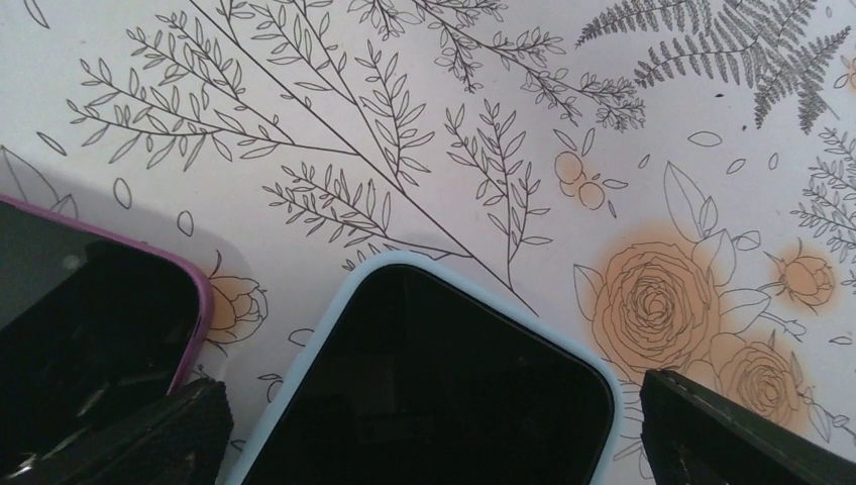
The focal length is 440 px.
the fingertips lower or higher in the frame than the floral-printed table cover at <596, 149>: lower
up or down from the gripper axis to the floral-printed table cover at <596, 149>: up
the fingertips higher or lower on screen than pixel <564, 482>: higher
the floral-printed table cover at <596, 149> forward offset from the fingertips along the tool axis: 5.7 centimeters
